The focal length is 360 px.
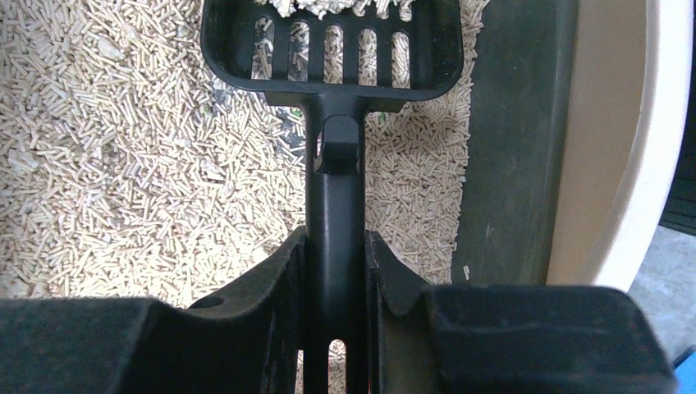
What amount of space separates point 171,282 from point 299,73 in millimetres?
113

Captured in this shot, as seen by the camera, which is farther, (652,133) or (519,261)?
(519,261)

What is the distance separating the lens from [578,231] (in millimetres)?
126

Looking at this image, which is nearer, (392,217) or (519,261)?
(519,261)

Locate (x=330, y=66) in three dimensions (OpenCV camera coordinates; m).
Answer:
(-0.011, -0.060, 0.167)

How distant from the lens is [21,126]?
5.36 inches

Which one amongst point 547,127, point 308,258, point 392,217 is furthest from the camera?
point 392,217

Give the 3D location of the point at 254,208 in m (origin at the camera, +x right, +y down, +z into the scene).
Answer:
(-0.047, 0.006, 0.169)

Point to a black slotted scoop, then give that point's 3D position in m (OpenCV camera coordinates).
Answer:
[333, 50], at (-0.010, -0.068, 0.167)

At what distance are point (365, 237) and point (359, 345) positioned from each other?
1.49 inches

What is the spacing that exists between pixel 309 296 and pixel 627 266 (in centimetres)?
9.6

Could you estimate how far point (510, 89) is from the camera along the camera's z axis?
16.2 centimetres

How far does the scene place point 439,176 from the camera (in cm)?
18.6

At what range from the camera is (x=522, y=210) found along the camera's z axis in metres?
0.156

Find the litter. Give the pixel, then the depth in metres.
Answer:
(122, 164), 0.152 metres

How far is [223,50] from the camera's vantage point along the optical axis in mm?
143

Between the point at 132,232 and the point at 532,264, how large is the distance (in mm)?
173

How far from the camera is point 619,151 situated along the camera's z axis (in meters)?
0.098

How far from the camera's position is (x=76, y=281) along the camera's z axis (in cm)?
15.4
